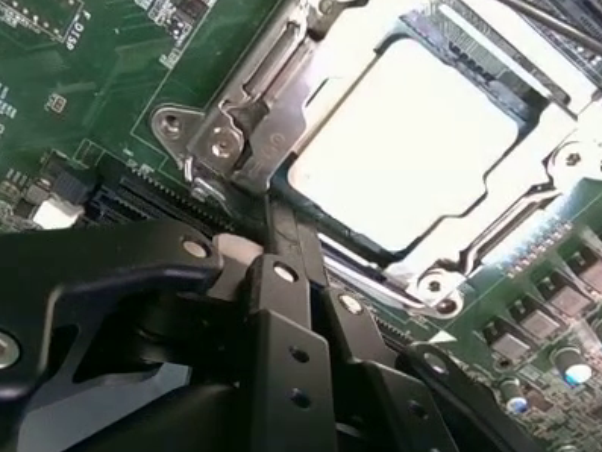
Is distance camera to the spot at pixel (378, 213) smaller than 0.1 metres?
nope
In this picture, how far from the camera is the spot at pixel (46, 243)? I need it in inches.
~3 inches
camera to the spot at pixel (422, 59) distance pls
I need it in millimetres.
~136 millimetres
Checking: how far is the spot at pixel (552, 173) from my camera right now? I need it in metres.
~0.16 metres
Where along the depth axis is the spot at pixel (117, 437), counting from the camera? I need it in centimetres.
~7 centimetres
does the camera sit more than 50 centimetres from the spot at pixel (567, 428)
nope
